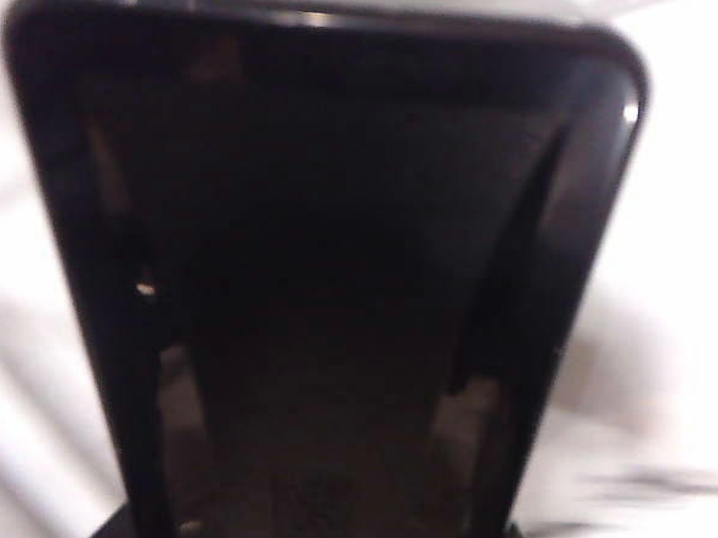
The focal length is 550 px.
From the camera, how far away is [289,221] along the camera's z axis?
0.08 metres

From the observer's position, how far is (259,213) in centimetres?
8.4

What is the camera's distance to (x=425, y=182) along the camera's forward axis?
0.08 metres

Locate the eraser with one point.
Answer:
(331, 245)

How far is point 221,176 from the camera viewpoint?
8.1cm

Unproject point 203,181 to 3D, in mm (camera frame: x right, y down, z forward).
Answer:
(-23, -13, 81)

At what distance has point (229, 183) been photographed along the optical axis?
8.2 centimetres

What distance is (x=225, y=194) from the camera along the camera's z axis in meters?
0.08

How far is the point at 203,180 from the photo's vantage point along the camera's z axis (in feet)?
0.27

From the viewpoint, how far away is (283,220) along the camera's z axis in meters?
0.08
